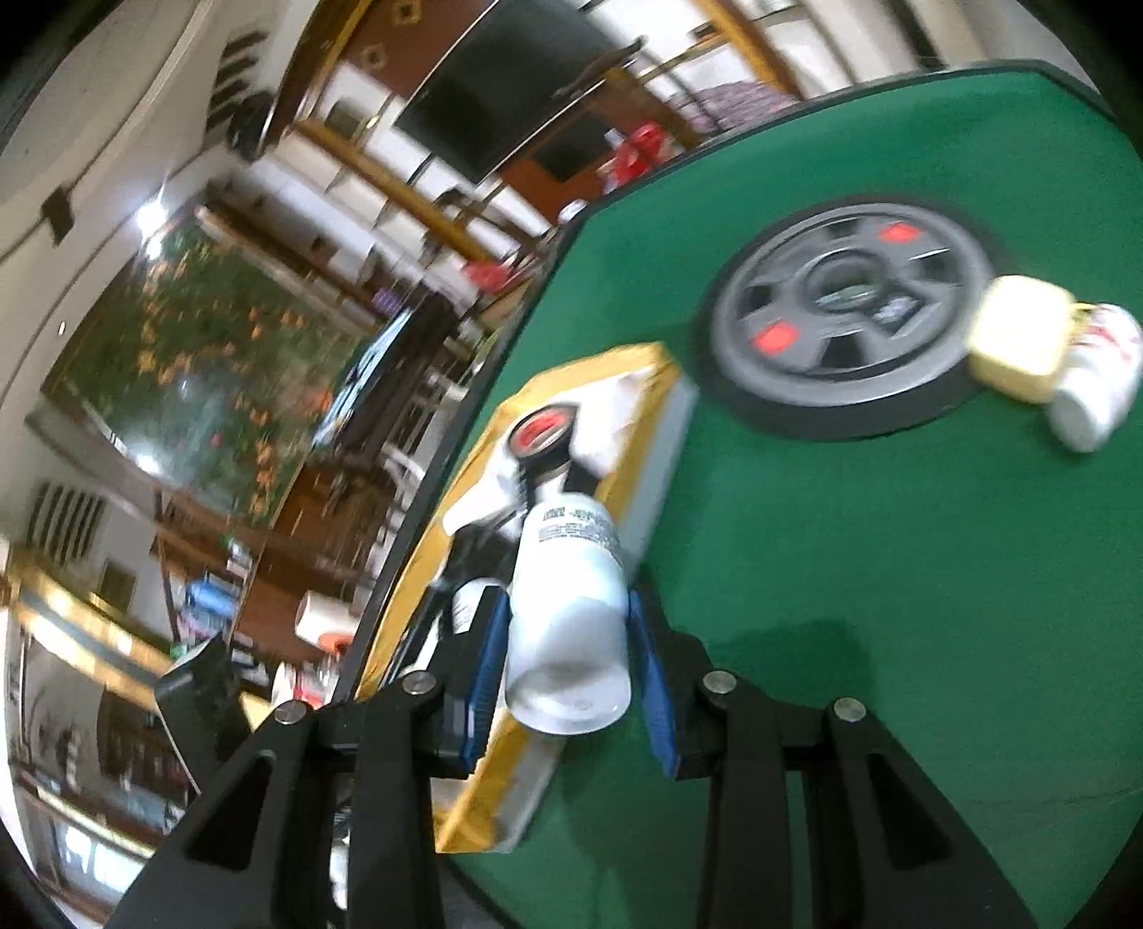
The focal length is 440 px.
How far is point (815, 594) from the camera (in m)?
0.15
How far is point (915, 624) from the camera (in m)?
0.12
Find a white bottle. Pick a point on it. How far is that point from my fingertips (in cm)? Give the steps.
Where the fingertips would meet: pixel (574, 601), depth ≈ 12.9 cm
White bottle: pixel (565, 669), depth ≈ 9.3 cm
Forward = object depth - fingertip depth = 9.3 - 12.9 = -3.6 cm
Right of the fingertips ≈ -0.2 cm
Down from the fingertips ≈ 0.6 cm
Distance = sqrt(forward^2 + right^2 + down^2) = sqrt((-3.6)^2 + (-0.2)^2 + 0.6^2) = 3.7 cm
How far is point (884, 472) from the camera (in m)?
0.15
